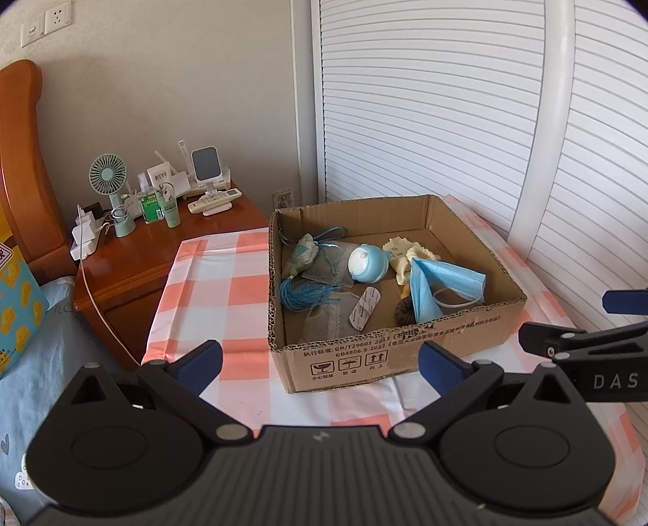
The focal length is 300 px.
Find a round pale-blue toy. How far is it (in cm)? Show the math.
Pixel: (369, 263)
Endpoints: (348, 259), (388, 268)
Apparent size = √((388 - 348)² + (268 - 259)²) = 41 px
Actual size ≈ 4.8 cm
Distance = focal length · actual size / apparent size = 300 · 4.8 / 41 = 35.1 cm
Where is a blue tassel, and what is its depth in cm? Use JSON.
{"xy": [302, 255], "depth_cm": 37.7}
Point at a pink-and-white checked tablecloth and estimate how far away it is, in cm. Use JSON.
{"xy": [227, 283], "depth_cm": 41.3}
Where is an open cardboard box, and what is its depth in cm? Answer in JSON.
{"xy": [365, 356], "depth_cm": 25.4}
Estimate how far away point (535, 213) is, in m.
0.401
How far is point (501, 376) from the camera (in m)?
0.078
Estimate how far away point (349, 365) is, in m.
0.259
